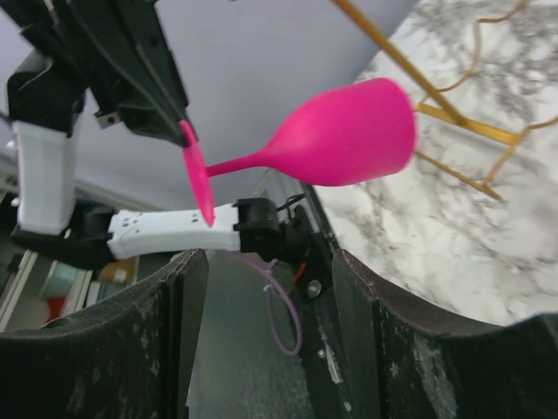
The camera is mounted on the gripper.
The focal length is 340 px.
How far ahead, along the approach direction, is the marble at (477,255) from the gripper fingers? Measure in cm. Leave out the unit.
12.4
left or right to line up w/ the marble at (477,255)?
right
